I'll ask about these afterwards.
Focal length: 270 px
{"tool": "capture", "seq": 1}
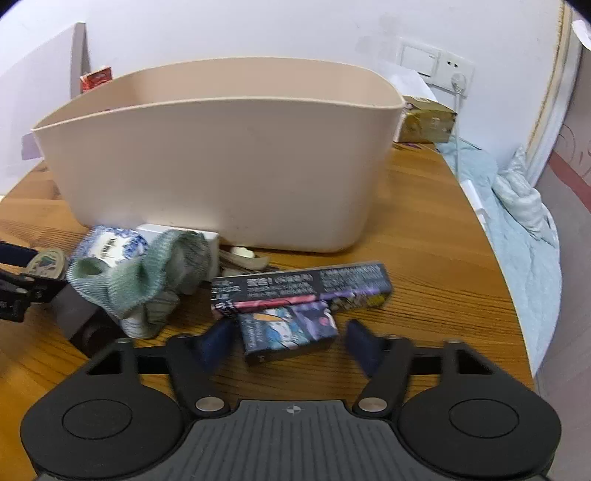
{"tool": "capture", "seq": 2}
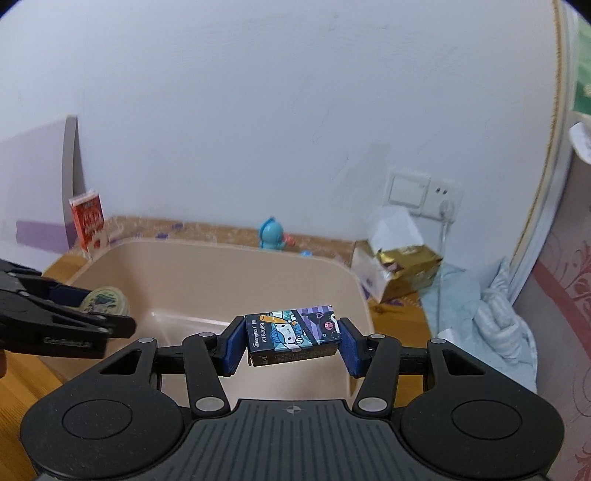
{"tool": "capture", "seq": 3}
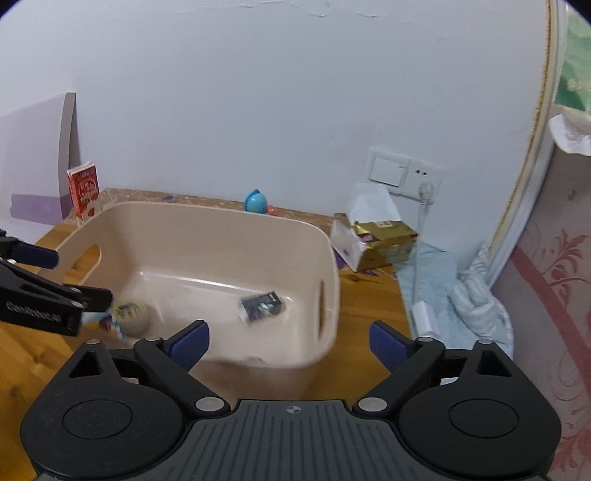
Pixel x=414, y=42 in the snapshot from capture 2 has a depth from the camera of thirty-five centimetres.
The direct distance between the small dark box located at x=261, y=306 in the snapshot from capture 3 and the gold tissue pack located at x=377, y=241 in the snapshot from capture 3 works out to twenty-two centimetres.
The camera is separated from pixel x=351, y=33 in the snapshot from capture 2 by thirty-seven centimetres.
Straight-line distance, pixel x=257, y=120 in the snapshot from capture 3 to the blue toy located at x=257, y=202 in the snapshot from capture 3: eighteen centimetres.
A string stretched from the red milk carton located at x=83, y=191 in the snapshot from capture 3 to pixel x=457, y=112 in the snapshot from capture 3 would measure seventy-seven centimetres.
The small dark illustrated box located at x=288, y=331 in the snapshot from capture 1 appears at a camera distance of fourteen centimetres.
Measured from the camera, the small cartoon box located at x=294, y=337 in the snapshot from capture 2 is twelve centimetres away.
